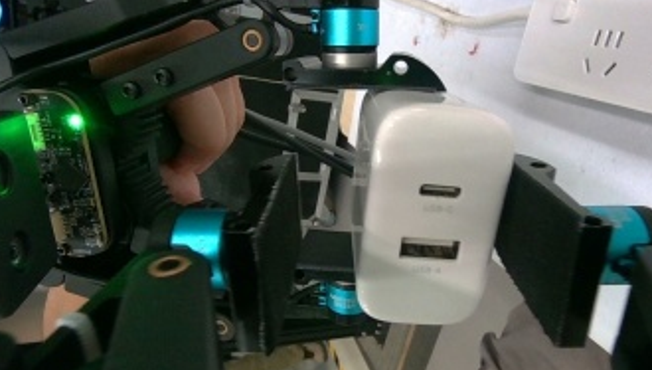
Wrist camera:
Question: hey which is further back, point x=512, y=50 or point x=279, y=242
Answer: Point x=512, y=50.

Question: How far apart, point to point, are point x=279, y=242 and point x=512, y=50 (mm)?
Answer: About 286 mm.

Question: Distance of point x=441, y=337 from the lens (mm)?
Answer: About 1397 mm.

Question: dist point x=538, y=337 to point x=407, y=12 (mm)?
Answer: About 357 mm.

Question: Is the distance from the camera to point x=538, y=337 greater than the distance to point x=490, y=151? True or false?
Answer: True.

